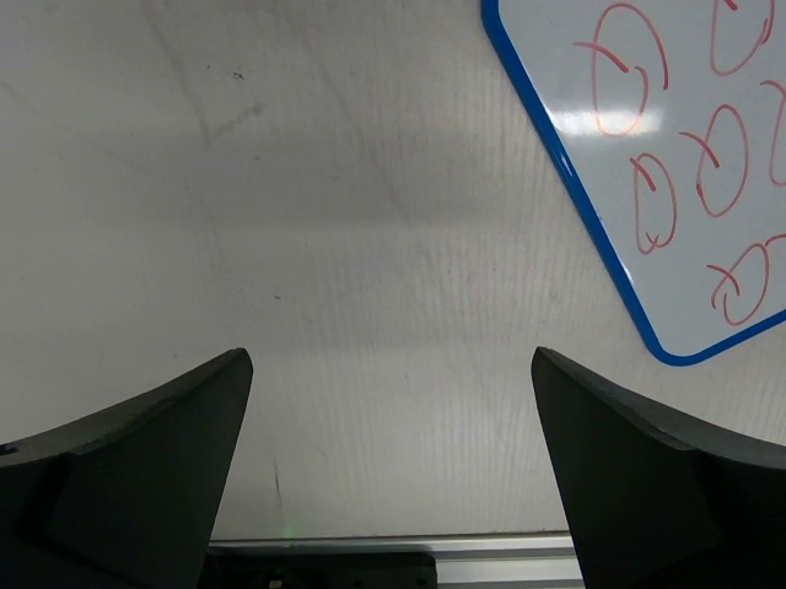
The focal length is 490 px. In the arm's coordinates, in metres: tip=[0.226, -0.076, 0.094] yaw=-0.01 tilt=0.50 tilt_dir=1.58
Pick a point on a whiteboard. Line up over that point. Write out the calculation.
Whiteboard: at (653, 98)
Spot straight below the gripper: (383, 271)
Offset right in the picture ≈ 0.112 m
Offset up in the picture ≈ 0.077 m
Picture right, in the arm's axes = (cos(yaw), sin(yaw)) = (cos(-0.01), sin(-0.01)) = (1.000, -0.010)
Picture up, in the arm's axes = (-sin(yaw), cos(yaw)) = (0.010, 1.000)
Move = offset right * picture right + offset up * picture up = 0.112 * (1.000, -0.010) + 0.077 * (0.010, 1.000) = (0.113, 0.076) m
New position = tip + move = (0.226, -0.076) + (0.113, 0.076) = (0.339, 0.000) m
Length of the move = sqrt(0.113^2 + 0.076^2) = 0.136 m
Lined up already (within 0.02 m)? 0.136 >= 0.02, so no
